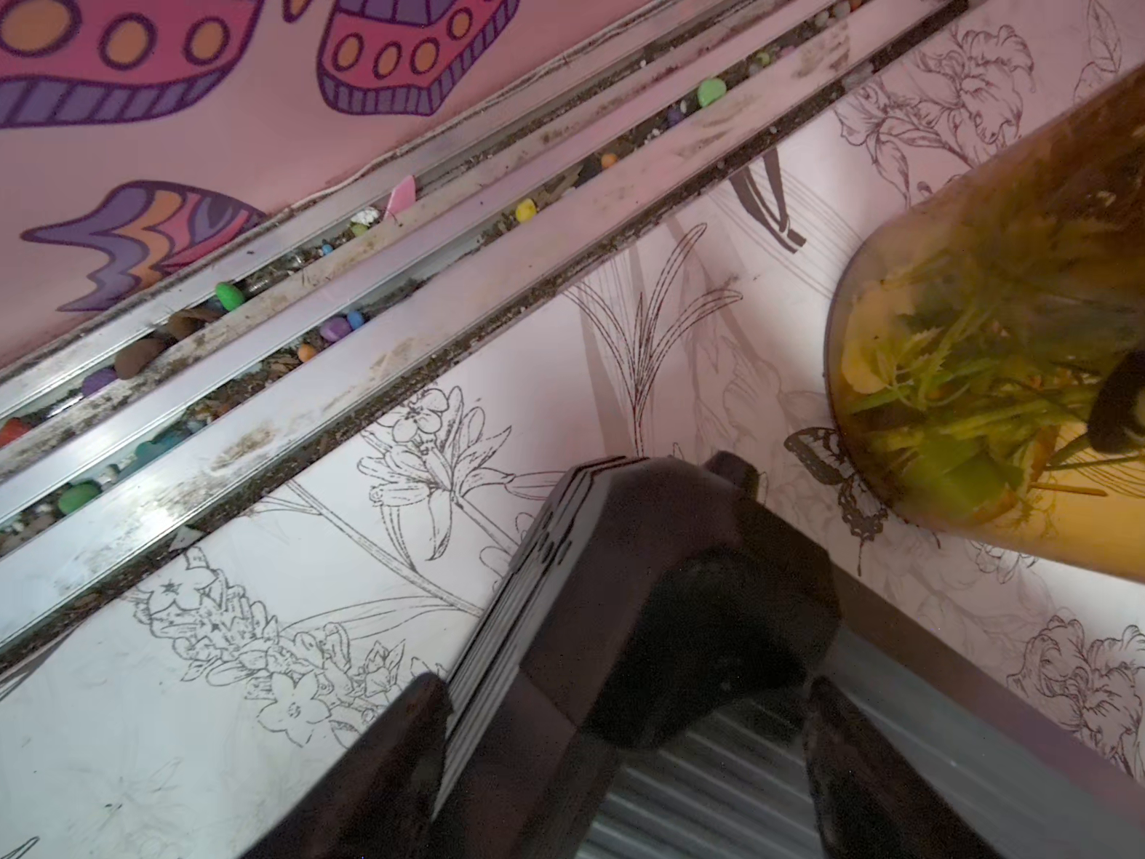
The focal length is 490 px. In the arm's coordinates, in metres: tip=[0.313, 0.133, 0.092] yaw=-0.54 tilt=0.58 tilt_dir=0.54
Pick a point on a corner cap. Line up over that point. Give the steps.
Corner cap: pixel (671, 604)
Going straight down, the gripper lands at: (630, 704)
Offset right in the image ≈ 0.005 m
Offset up in the image ≈ 0.019 m
Image right, in the arm's axes = (cos(yaw), sin(yaw)) = (cos(-0.54), sin(-0.54)) = (0.858, -0.514)
Image up, in the arm's axes = (-sin(yaw), cos(yaw)) = (0.514, 0.858)
Move = offset right × image right + offset up × image up = 0.005 × (0.858, -0.514) + 0.019 × (0.514, 0.858) = (0.014, 0.014) m
Goal = tip + move = (0.313, 0.133) + (0.014, 0.014) = (0.327, 0.147) m
Length of the move = √(0.014² + 0.014²) = 0.01980 m
Lined up to begin with (within 0.02 m)? 0.01980 < 0.02, so yes
